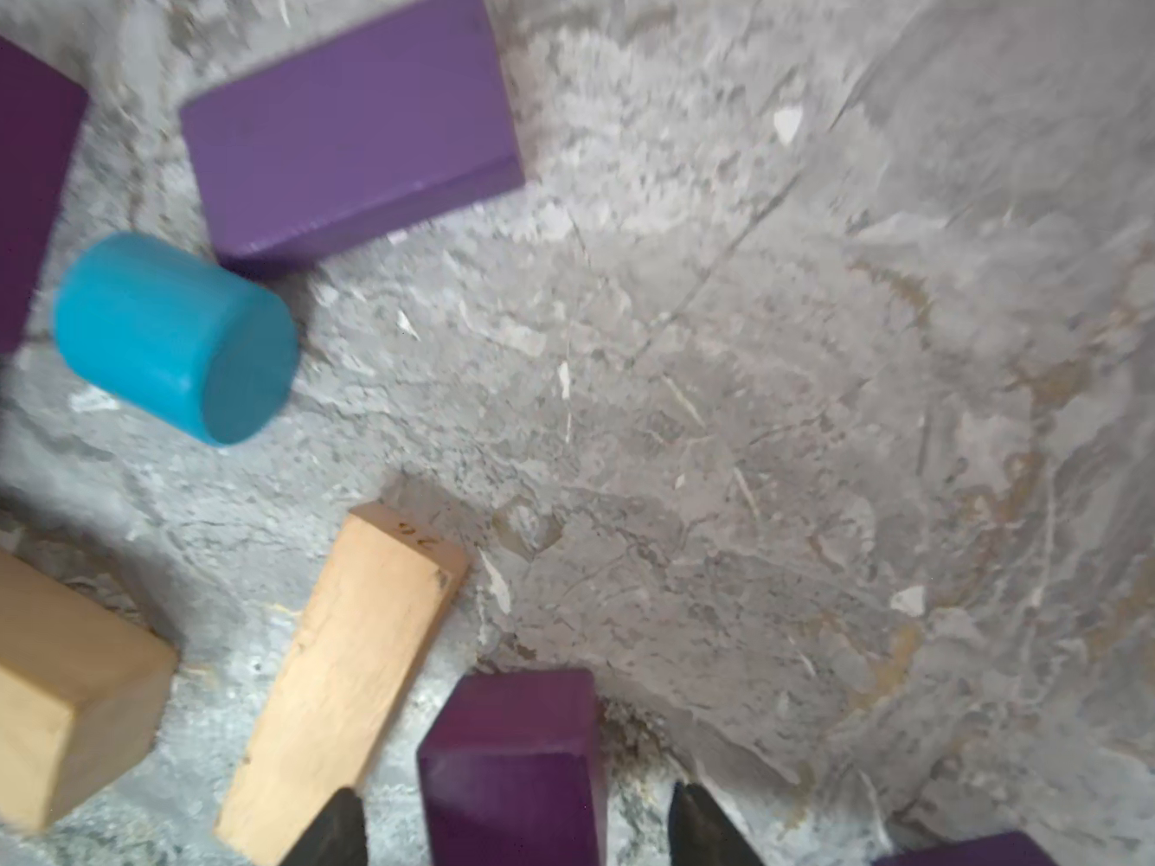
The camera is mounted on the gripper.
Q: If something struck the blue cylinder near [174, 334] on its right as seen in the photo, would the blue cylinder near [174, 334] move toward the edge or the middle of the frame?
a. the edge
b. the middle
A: a.
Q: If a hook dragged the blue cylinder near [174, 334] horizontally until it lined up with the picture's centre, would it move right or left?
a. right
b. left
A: a.
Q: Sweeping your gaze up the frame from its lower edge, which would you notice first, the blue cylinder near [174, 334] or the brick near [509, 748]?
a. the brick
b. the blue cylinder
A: a.
